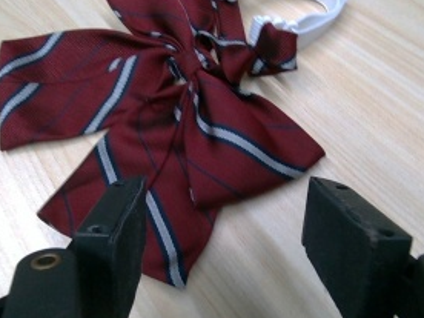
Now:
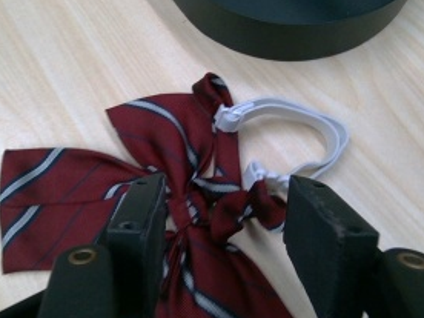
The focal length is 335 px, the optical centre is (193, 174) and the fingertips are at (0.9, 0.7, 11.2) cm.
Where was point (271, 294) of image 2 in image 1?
[293, 127]
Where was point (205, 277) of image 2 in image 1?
[222, 111]
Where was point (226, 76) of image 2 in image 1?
out of view
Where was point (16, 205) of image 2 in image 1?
[14, 80]
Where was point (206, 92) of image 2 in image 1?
out of view
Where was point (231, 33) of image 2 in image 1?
out of view
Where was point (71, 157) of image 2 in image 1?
[72, 38]
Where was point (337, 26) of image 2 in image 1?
out of view
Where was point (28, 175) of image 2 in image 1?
[26, 59]
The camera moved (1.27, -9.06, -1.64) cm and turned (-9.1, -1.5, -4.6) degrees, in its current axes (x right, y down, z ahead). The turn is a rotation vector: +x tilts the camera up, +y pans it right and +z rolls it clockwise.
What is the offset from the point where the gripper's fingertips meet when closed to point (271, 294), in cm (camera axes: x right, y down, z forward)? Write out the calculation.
In image 1: (293, 127)
Lens distortion: small
Corrected for the turn = (293, 127) rotated by (9.1, 1.5, 4.6) degrees = (312, 79)
Shift in y = 79 - 294 = -215 px
Pixels from centre = 79 - 174 = -95 px
Depth = (focal length * move down - pixels from centre * move ahead) / shift = (335 * (-9.06) - (-95) * (-1.64)) / (-215) = (-3035.1 - 155.8) / (-215) = -3190.9 / (-215) = 14.8 cm
Right of the camera = (x - centre x) * depth / focal length = (271 - 193) * 14.8 / 335 = 3.4 cm
Down from the camera = (y - centre y) * depth / focal length = (294 - 174) * 14.8 / 335 = 5.3 cm
Offset = (right, down, depth) - fingertips = (3.4, 5.3, 14.8) - (0.9, 0.7, 11.2) = (2.5, 4.6, 3.6) cm
Between the fingers? no
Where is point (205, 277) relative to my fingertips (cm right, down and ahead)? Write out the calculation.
In image 1: (222, 111)
Lens distortion: small
Corrected for the turn = (222, 111) rotated by (9.1, 1.5, 4.6) degrees = (240, 57)
Shift in y = 57 - 277 = -220 px
Pixels from centre = 57 - 174 = -117 px
Depth = (focal length * move down - pixels from centre * move ahead) / shift = (335 * (-9.06) - (-117) * (-1.64)) / (-220) = (-3035.1 - 191.88) / (-220) = -3226.98 / (-220) = 14.7 cm
Right of the camera = (x - centre x) * depth / focal length = (205 - 193) * 14.7 / 335 = 0.5 cm
Down from the camera = (y - centre y) * depth / focal length = (277 - 174) * 14.7 / 335 = 4.5 cm
Offset = (right, down, depth) - fingertips = (0.5, 4.5, 14.7) - (0.9, 0.7, 11.2) = (-0.4, 3.8, 3.5) cm
Between the fingers? no
